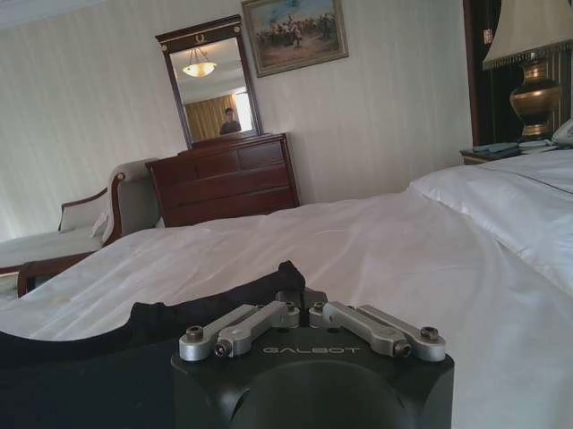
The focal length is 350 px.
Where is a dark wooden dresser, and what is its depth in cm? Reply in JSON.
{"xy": [219, 179], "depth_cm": 283.2}
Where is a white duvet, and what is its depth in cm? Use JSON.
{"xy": [418, 254], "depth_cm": 65.4}
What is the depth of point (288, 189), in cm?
280.8
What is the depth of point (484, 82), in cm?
281.1
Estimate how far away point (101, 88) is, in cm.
319.3
